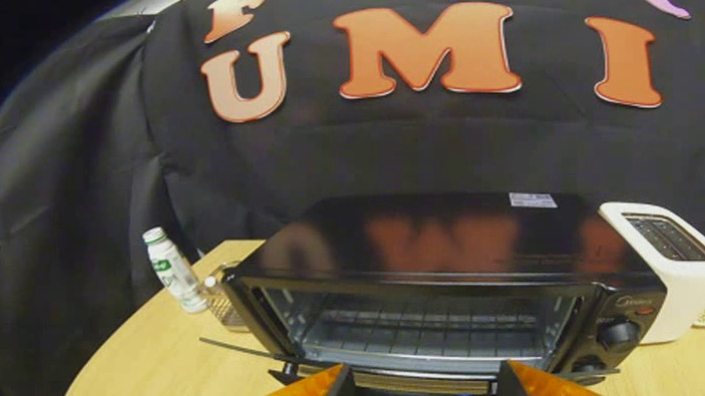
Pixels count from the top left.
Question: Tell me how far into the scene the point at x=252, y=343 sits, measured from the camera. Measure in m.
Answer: 0.474 m, roughly.

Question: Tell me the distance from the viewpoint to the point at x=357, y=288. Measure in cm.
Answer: About 23.9 cm from the camera.

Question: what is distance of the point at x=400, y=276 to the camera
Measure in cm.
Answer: About 23.3 cm from the camera.

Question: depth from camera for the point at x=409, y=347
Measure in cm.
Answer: The depth is 33.7 cm.

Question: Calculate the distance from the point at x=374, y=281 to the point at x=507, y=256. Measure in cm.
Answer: The distance is about 11.0 cm.

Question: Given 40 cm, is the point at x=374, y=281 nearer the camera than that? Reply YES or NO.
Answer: YES.

